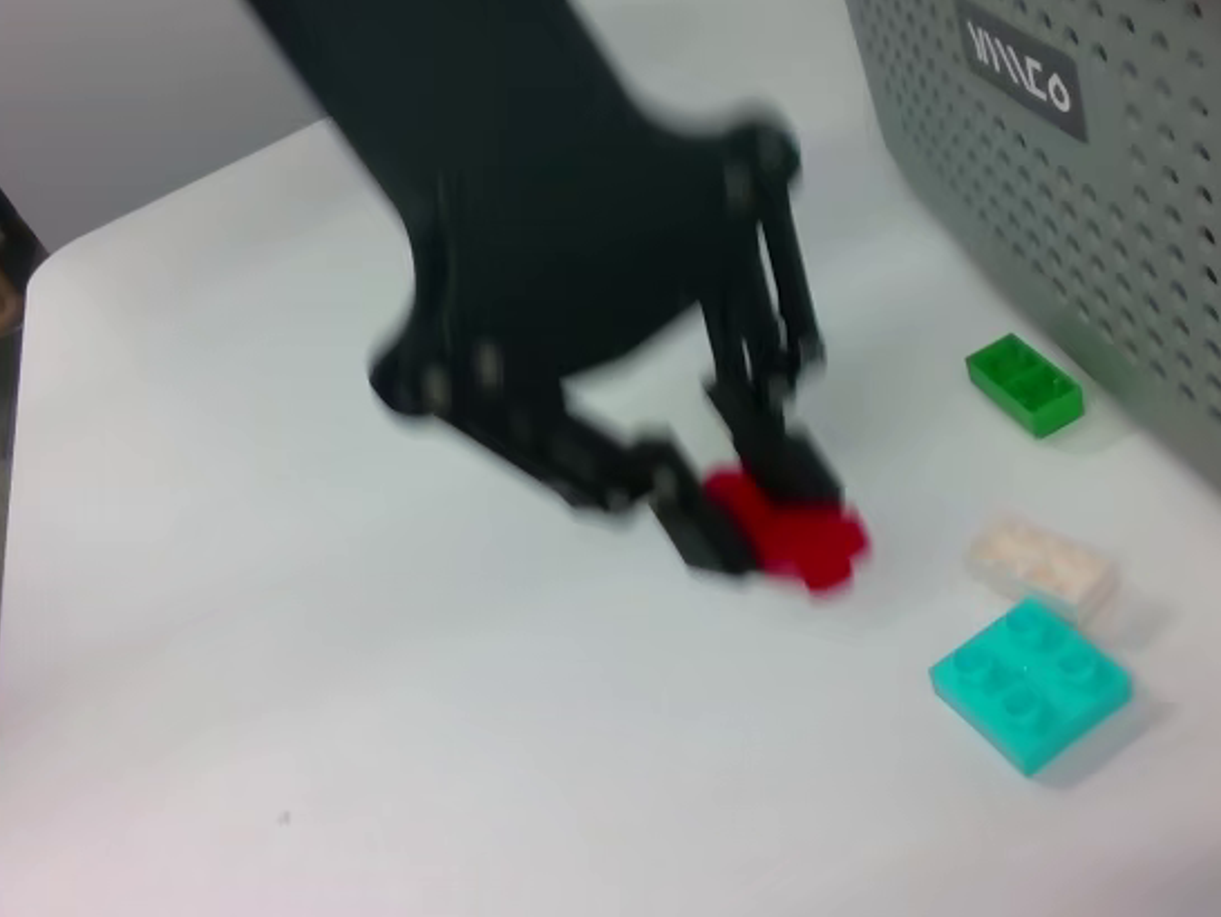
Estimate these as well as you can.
<question>how big is the green brick @ (1023, 385) lengthwise
Report lengths in metres. Return JSON.</question>
<answer>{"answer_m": 0.033}</answer>
<question>Ignore everything else; how wide is the green brick @ (1023, 385)? Report lengths in metres. Return JSON.</question>
<answer>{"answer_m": 0.018}</answer>
<question>How far does the cream brick @ (1040, 566) lie from the point of view of this shot? Report lengths in metres. Return JSON.</question>
<answer>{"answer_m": 0.330}</answer>
